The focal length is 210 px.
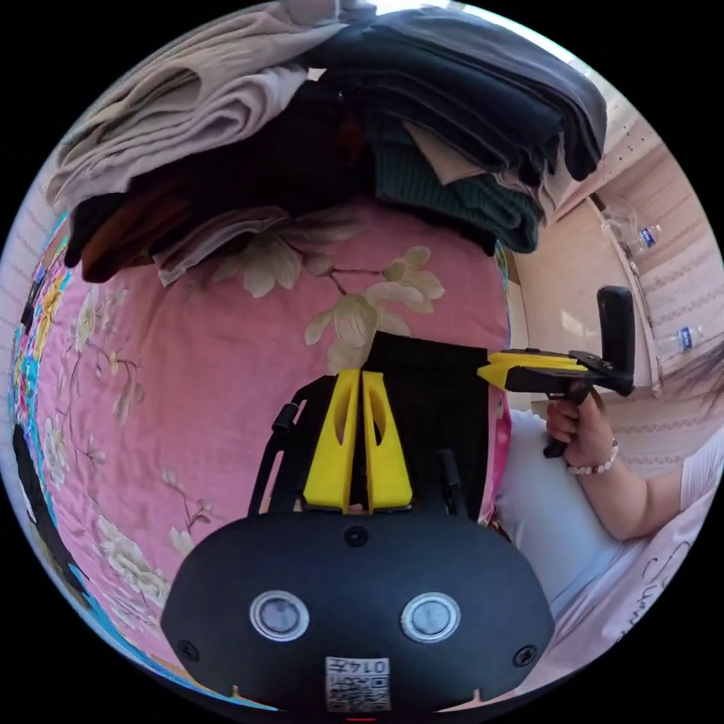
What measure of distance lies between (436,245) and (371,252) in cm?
9.9

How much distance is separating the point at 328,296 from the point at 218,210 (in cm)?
16.1

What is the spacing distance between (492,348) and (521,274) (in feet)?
5.07

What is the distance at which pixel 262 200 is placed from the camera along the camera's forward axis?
0.17 m

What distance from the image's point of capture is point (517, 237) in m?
0.23

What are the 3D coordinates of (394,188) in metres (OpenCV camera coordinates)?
(0.038, -0.226, 0.205)

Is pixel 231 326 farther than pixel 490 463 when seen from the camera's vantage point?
No

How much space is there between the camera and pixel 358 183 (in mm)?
206

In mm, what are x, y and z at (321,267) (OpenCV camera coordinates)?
(-50, -120, 229)

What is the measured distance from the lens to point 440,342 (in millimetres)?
234

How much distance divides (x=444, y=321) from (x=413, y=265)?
0.08 metres

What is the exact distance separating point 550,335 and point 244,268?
1.55m

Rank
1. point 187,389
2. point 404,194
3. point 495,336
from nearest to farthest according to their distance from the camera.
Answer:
point 187,389 → point 404,194 → point 495,336

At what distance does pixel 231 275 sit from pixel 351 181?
18.2 cm

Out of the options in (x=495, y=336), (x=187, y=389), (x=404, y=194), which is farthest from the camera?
(x=495, y=336)

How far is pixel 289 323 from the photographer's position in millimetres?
213

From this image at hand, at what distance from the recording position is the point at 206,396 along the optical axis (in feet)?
0.61

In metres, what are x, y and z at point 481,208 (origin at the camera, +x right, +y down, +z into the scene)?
(0.152, -0.209, 0.202)

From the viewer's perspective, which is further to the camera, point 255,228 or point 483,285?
point 483,285

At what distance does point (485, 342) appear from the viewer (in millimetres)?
253

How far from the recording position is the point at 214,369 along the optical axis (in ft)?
0.63

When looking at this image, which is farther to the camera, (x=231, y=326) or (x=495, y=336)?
(x=495, y=336)

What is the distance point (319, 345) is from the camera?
0.21m
